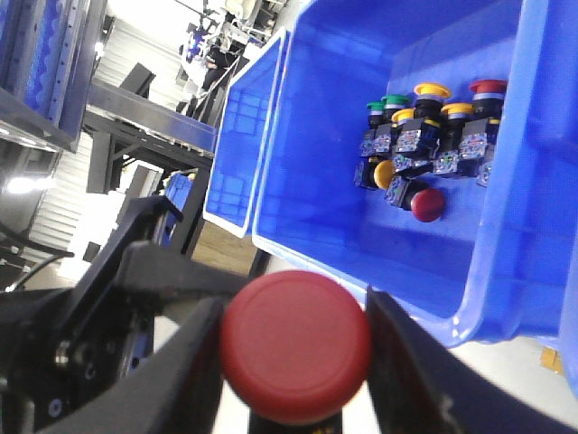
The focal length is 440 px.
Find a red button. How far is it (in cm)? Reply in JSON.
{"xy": [482, 86], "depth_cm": 40.3}
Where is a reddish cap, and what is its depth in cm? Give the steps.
Pixel: (295, 339)
Edge pixels: (241, 292), (349, 400)
Size in the image = √((349 − 241)² + (400 − 292)²) = 153 px
Actual size ≈ 3.3 cm
Depth = focal length × actual size / size in the image = 440 × 3.3 / 153 = 9.5 cm
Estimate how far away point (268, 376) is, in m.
0.09
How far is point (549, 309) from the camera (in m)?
0.23
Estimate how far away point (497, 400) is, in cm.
6.8
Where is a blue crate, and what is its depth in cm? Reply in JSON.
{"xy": [254, 90], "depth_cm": 101.0}
